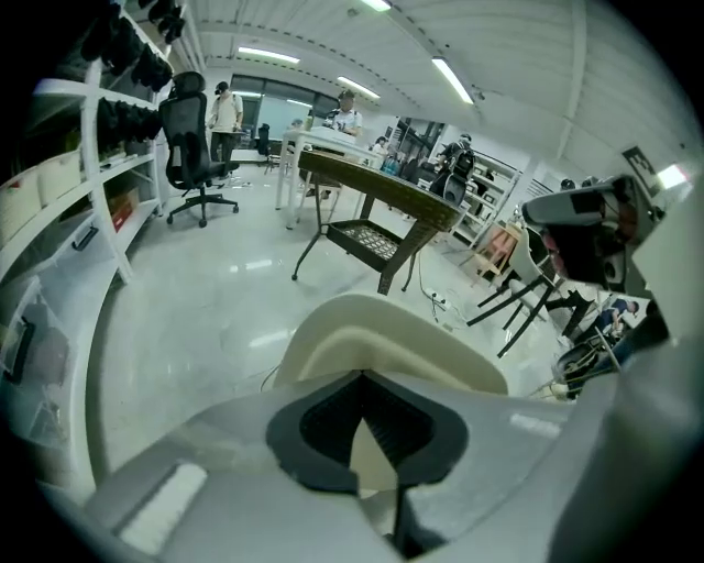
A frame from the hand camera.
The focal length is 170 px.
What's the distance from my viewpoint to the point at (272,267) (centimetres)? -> About 93.8 cm
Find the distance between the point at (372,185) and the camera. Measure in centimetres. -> About 42.5 cm
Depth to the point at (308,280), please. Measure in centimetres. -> About 94.8 cm
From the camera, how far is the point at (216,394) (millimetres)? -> About 405 mm
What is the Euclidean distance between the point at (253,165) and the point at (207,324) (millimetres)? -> About 4872 mm
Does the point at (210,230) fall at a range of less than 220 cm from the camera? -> Yes
